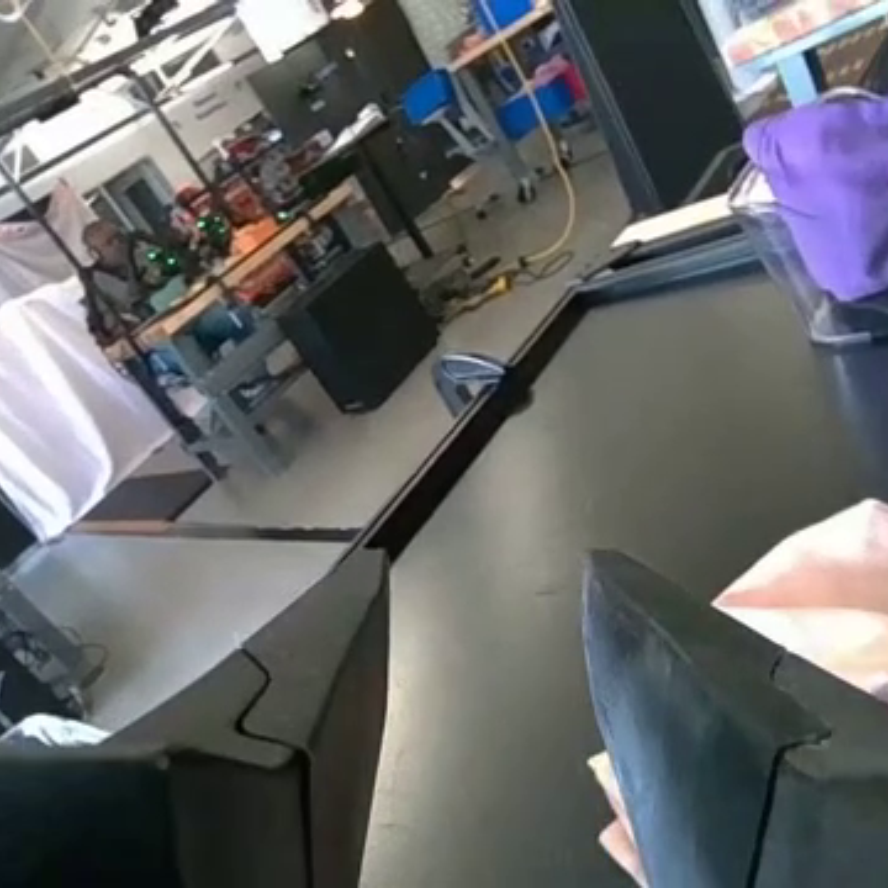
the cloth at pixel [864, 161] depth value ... 41.3 cm
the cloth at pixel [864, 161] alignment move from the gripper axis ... right: 21.9 cm / up: 5.6 cm
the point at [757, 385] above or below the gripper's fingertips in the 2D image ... above
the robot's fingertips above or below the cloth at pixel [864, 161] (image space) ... below
